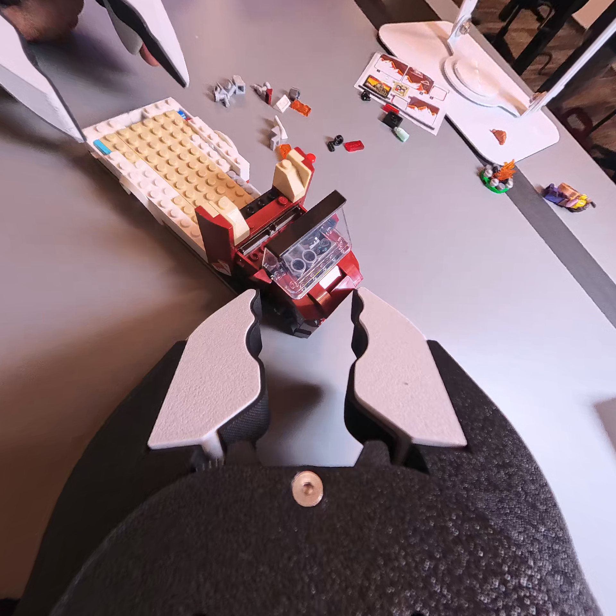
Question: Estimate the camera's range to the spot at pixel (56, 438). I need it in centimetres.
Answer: Approx. 11.7 centimetres.

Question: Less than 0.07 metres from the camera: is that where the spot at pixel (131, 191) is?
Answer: Nope.

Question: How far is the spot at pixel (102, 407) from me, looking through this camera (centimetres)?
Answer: Approx. 12.5 centimetres.

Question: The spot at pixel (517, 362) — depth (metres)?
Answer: Approx. 0.195 metres.

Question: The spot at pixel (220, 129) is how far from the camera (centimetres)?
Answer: Approx. 20.1 centimetres.

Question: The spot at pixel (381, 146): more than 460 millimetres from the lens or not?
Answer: Nope.

